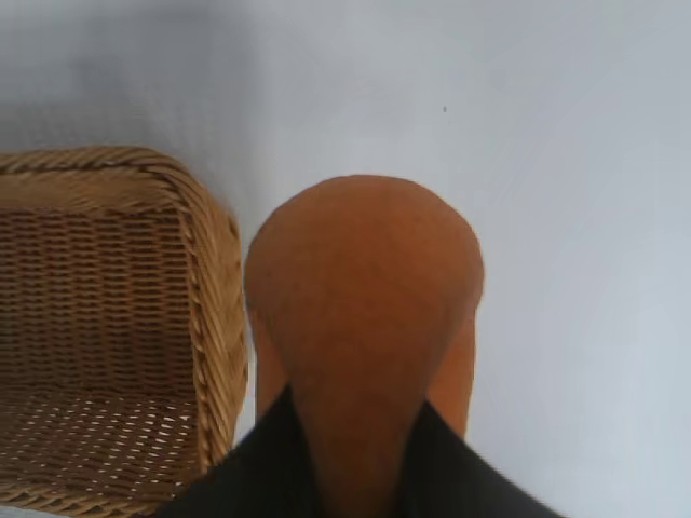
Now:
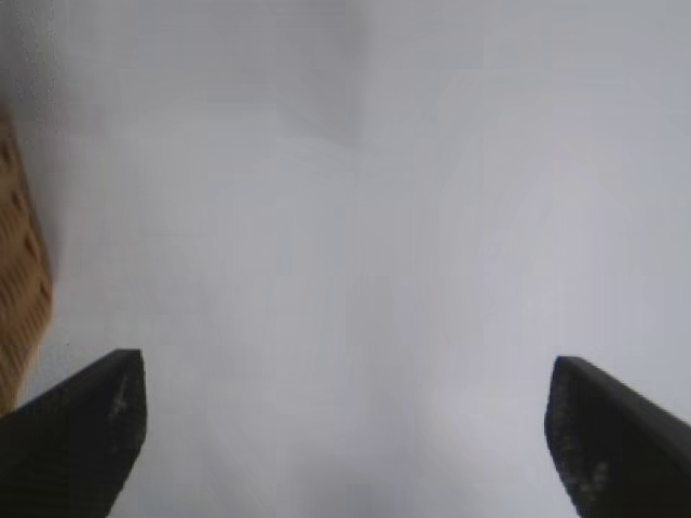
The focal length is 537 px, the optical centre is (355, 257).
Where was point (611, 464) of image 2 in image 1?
on the gripper
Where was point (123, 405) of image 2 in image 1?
on the gripper
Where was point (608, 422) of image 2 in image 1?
on the gripper
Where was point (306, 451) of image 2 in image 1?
out of view
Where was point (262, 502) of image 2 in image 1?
out of view
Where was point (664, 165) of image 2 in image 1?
out of view
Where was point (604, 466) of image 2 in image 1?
on the gripper
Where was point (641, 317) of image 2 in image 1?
out of view
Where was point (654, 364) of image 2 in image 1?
out of view
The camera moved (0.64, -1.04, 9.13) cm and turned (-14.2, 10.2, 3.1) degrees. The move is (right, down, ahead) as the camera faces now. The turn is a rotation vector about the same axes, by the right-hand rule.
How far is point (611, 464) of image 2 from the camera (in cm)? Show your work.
In image 1: it moves with the camera, so can't triangulate
Depth ≈ 9.6 cm
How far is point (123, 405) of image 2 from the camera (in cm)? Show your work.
In image 1: it moves with the camera, so can't triangulate
Depth ≈ 10.5 cm
